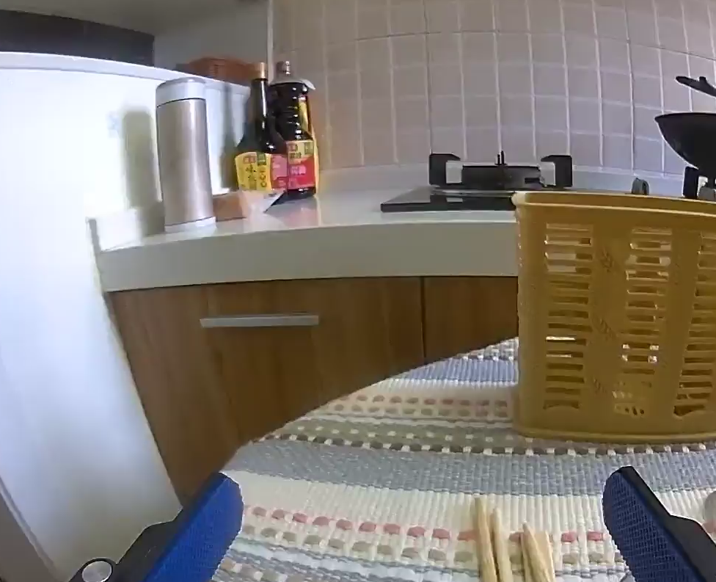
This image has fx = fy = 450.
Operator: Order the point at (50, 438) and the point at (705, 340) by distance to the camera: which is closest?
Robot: the point at (705, 340)
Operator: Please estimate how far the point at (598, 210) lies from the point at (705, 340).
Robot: 0.101 m
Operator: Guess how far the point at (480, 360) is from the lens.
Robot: 0.365 m
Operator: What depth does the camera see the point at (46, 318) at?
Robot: 0.425 m
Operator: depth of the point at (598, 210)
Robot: 0.204 m
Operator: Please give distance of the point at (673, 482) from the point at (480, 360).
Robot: 0.194 m
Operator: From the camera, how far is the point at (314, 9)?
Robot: 0.911 m
